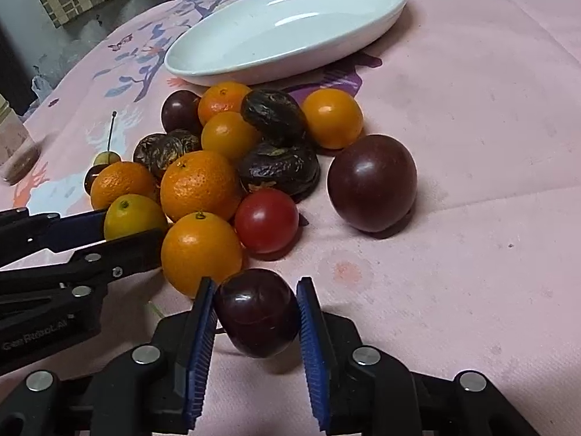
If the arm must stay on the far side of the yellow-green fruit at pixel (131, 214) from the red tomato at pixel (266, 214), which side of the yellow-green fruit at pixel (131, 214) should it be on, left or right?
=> left
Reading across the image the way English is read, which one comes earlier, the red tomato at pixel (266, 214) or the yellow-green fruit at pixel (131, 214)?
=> the yellow-green fruit
